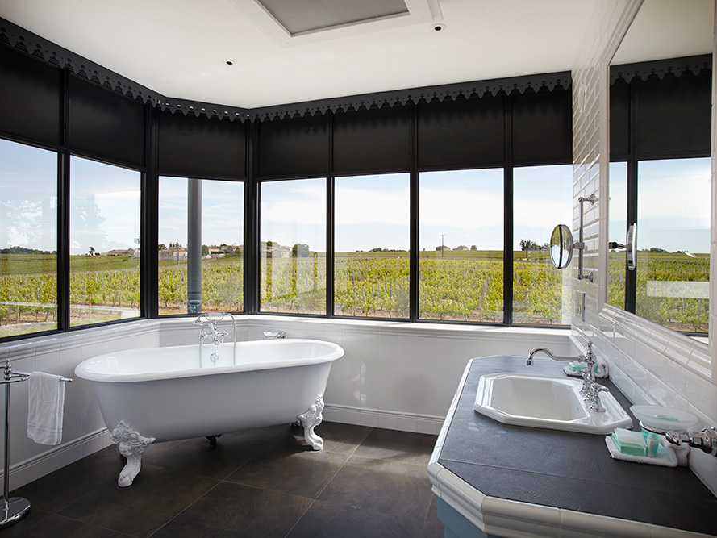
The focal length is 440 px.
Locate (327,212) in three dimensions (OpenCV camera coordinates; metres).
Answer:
(-0.29, -0.51, 4.04)

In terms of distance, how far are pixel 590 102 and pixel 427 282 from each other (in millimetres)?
1758

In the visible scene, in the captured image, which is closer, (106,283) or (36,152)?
(36,152)

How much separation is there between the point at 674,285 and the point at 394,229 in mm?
2633

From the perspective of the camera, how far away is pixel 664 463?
1228 millimetres

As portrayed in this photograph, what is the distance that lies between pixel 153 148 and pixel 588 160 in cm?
337

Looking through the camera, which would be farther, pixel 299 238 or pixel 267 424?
pixel 299 238

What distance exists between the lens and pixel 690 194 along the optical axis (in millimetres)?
1237

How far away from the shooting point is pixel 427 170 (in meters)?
3.74

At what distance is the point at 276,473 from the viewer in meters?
2.83

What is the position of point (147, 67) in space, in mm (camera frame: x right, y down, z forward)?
(-1537, -1465, 3201)

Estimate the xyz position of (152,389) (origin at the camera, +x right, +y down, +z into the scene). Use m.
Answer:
(-1.23, 0.72, 2.62)

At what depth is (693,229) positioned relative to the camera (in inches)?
48.2

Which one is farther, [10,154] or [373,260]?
[373,260]

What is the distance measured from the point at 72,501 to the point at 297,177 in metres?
2.90

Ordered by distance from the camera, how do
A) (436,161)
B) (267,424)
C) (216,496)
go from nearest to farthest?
1. (216,496)
2. (267,424)
3. (436,161)

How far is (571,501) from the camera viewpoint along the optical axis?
105cm

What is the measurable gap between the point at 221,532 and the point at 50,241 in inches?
87.7

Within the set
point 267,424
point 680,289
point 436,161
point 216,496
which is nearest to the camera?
point 680,289

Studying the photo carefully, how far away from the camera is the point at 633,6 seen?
173 cm

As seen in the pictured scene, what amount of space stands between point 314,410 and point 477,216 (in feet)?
6.52

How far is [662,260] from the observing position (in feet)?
4.61

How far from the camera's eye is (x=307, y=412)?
3.18 m
